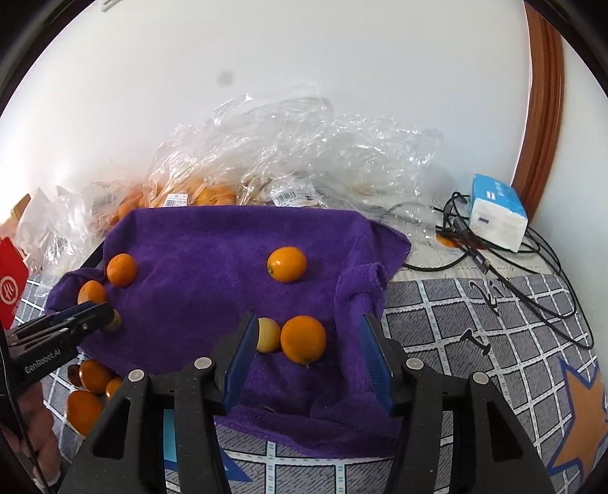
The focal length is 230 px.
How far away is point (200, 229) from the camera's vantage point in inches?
10.55

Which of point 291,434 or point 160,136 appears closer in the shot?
point 291,434

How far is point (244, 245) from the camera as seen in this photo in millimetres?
254

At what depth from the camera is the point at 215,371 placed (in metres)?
0.070

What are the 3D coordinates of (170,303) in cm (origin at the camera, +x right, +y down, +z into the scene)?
(-13.2, 4.3, 19.2)

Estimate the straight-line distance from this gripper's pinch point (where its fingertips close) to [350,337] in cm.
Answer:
3.3

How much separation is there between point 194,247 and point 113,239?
0.131 metres

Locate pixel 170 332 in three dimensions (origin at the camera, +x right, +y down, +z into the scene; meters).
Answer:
(-0.119, 0.064, 0.168)

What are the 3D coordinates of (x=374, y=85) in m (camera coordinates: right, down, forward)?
(0.097, -0.260, 0.272)

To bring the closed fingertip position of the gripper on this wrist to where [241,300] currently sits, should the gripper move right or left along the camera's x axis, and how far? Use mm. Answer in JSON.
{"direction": "left", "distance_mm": 60}

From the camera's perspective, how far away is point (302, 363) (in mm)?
144

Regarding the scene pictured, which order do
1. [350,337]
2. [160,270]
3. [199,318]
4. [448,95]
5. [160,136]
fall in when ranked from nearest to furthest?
[350,337] < [199,318] < [160,270] < [448,95] < [160,136]

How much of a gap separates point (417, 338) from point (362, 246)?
0.305ft

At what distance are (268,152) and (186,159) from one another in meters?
0.136

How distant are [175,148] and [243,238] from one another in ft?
0.675

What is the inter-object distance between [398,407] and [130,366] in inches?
6.44

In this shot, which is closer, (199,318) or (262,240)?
(199,318)

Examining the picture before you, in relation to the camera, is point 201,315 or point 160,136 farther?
point 160,136

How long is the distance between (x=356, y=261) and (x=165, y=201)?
297mm

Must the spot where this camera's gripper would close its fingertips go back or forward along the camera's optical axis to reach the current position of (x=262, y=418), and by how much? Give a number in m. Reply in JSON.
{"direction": "back", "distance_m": 0.032}

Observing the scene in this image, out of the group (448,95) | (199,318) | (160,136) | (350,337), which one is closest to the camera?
(350,337)

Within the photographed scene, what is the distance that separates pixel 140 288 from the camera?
204 mm

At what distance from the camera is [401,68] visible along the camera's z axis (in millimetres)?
246

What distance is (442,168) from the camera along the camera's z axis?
0.349 meters

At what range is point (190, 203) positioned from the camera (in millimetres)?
283

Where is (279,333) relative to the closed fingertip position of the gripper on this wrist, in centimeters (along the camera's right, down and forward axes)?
(-2.2, 1.5, 2.5)

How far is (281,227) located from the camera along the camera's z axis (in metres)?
0.253
